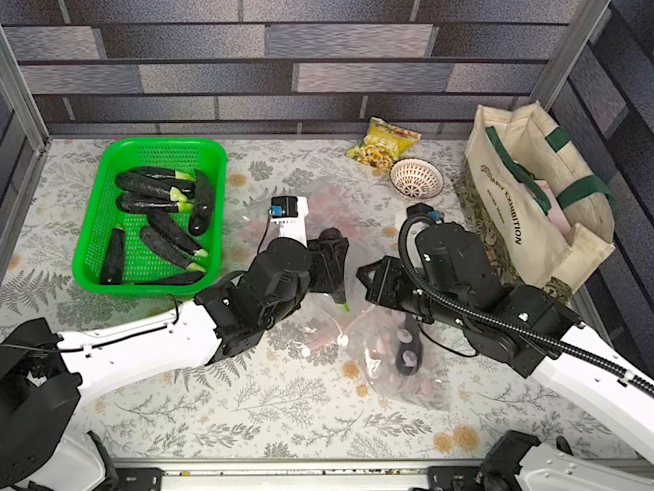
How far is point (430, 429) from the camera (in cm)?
81.8
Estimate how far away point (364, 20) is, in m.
1.03
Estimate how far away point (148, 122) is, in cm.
124.4
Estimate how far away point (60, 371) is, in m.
0.46
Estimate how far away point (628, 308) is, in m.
0.91
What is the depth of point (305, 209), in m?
0.72
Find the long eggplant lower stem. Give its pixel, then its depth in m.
(129, 201), 1.058 m
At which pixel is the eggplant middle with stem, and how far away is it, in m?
(410, 351), 0.842 m
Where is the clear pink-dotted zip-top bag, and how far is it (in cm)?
(396, 352), 84.9 cm
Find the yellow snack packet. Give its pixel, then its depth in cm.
(383, 144), 116.4 cm
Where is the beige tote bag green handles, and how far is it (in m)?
(554, 217), 0.902 m
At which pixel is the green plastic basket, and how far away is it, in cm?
(155, 225), 103.3 cm
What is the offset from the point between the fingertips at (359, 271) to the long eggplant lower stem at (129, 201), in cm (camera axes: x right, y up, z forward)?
-42.3, 9.5, 30.2
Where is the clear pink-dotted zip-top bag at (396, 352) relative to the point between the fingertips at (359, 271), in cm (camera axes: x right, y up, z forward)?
8.1, -15.3, 9.3
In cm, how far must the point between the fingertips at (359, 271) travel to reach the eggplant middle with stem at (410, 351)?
20.0
